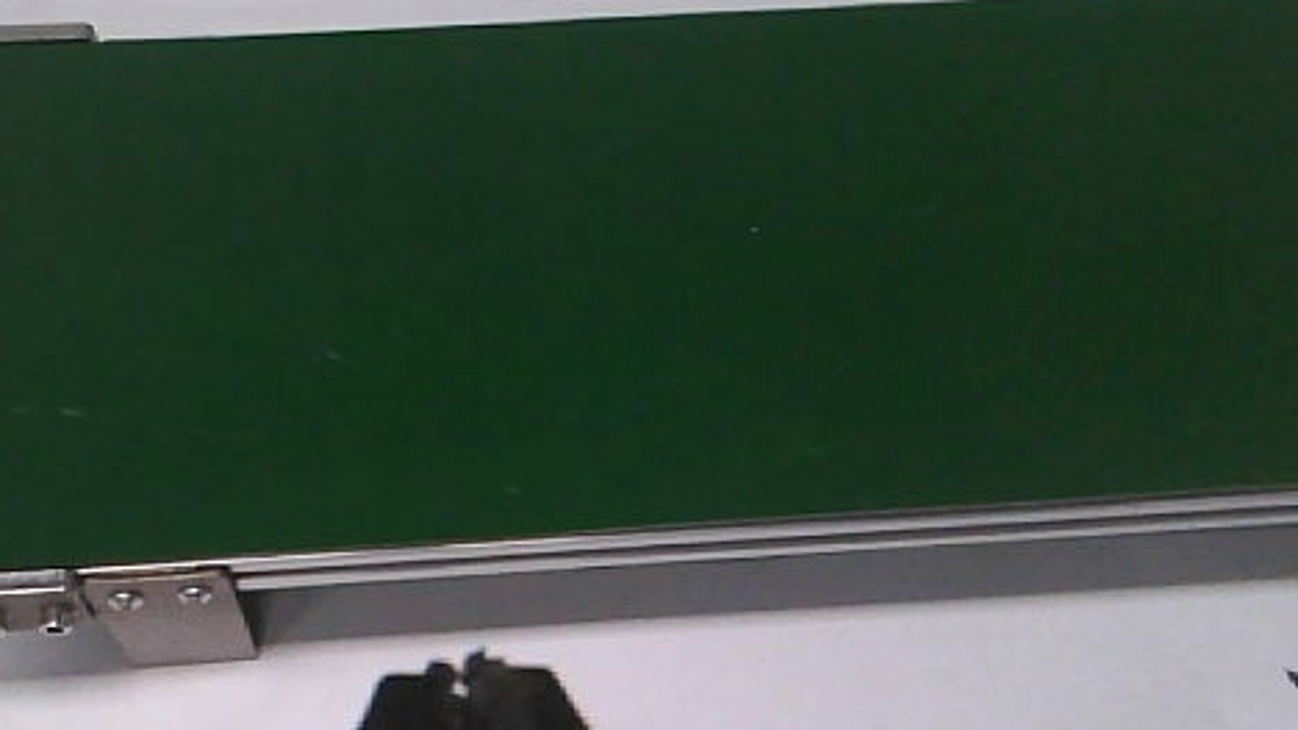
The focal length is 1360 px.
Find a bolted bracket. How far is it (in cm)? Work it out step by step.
Pixel: (162, 614)
Edge pixels: (101, 619), (242, 610)
Span in the image = √((242 − 101)² + (619 − 610)²) = 141 px
True span ≈ 3.3 cm
Depth = focal length × true span / span in the image = 1360 × 3.3 / 141 = 31.8 cm
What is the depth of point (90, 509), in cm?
31.1
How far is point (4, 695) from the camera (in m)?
0.363
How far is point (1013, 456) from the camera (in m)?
0.322
